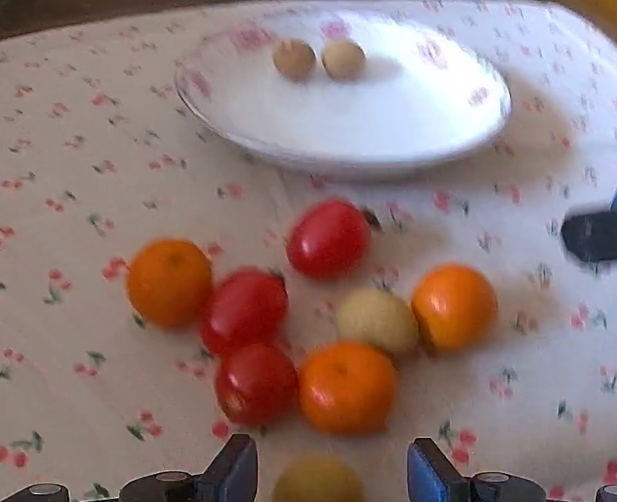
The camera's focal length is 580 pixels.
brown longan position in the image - (x=317, y=496)
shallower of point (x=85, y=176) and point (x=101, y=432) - point (x=101, y=432)
